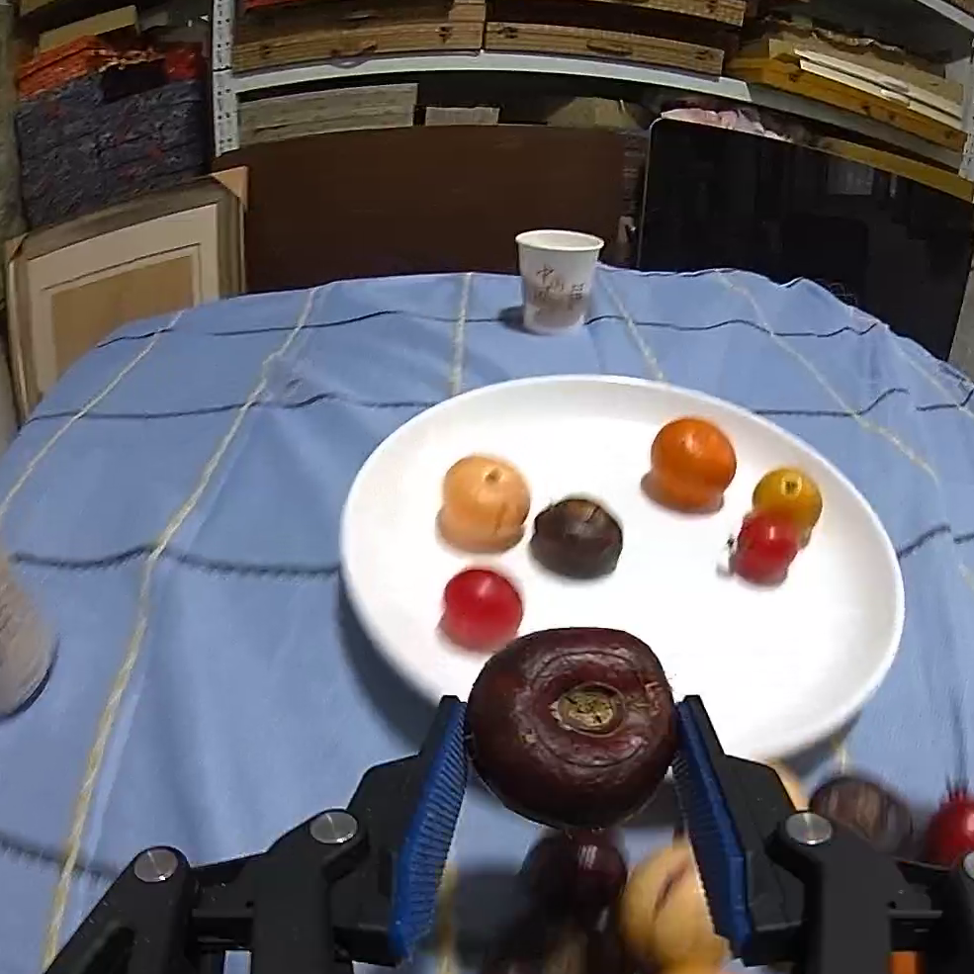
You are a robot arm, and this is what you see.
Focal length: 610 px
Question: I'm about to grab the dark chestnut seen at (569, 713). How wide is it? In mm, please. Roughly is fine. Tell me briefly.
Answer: The real-world width of the dark chestnut seen at (569, 713) is close to 38 millimetres.

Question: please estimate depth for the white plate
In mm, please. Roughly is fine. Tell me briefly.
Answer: The distance between the lens and the white plate is 247 millimetres.

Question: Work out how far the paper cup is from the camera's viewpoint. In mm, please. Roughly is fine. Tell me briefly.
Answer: In camera coordinates, the paper cup has a depth of 448 millimetres.

